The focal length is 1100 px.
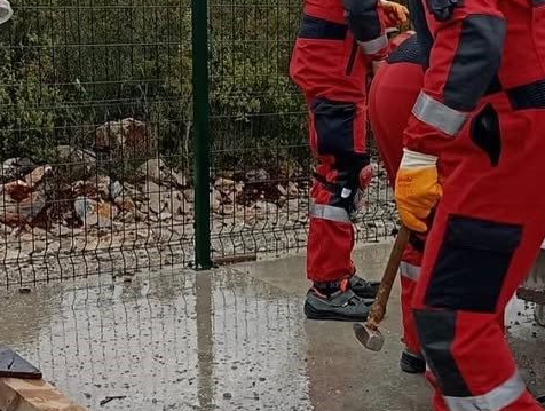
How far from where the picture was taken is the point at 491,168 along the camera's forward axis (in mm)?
3190

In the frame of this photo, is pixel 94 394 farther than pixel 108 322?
No

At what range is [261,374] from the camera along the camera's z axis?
4739 mm

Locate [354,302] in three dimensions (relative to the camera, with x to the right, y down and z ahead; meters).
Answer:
(0.42, 0.49, 5.54)

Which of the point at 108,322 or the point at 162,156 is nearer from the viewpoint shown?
the point at 108,322

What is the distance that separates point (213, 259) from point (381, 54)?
2.09 metres

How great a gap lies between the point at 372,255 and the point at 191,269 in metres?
1.14

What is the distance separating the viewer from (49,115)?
682cm

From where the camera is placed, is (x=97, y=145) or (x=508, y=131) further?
(x=97, y=145)

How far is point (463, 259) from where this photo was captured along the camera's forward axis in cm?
325

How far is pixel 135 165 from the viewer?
26.6 feet

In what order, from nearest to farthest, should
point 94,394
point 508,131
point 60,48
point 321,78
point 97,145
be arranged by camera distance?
point 508,131 → point 94,394 → point 321,78 → point 60,48 → point 97,145

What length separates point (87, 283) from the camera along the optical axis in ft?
20.7

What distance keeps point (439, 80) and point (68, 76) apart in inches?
156

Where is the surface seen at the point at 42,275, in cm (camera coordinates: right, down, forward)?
(-134, 41, 650)

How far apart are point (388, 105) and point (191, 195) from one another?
4469 millimetres

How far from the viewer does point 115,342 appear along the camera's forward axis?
522cm

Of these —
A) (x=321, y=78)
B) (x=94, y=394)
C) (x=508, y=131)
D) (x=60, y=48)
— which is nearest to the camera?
(x=508, y=131)

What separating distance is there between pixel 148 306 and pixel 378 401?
1.80 meters

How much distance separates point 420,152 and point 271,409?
158cm

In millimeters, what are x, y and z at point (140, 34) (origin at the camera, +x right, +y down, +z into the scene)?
(-804, -1040, 6778)

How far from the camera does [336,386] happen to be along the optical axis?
15.1ft

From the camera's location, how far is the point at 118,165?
7913 millimetres
